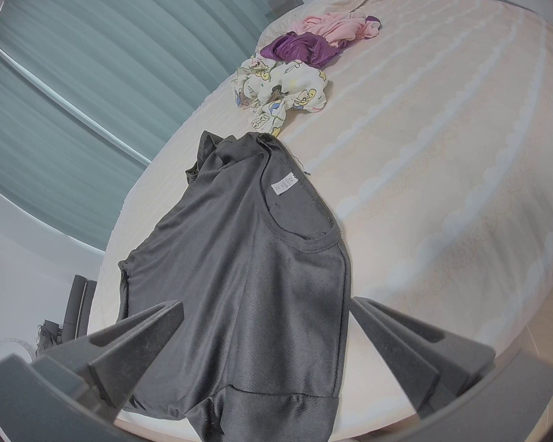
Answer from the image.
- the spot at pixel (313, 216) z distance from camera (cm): 18
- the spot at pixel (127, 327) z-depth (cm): 5
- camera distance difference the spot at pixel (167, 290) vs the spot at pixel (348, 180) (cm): 9
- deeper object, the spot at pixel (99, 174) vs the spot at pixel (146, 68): spot at pixel (99, 174)
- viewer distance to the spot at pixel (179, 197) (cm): 42
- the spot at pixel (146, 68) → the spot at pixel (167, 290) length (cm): 161
